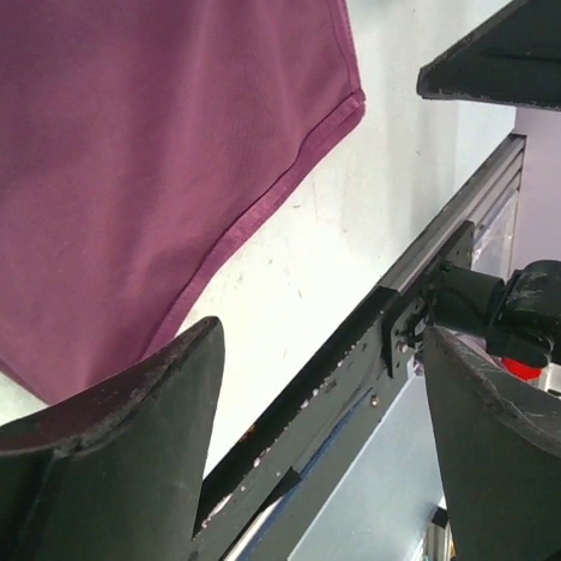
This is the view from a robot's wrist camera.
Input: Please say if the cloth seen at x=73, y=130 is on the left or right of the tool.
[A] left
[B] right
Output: A
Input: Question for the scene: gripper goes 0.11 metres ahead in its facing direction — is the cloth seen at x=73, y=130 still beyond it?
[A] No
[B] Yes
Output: A
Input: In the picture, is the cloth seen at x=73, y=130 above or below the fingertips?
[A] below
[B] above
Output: B
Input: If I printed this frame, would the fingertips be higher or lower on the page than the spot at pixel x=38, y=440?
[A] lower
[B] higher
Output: B
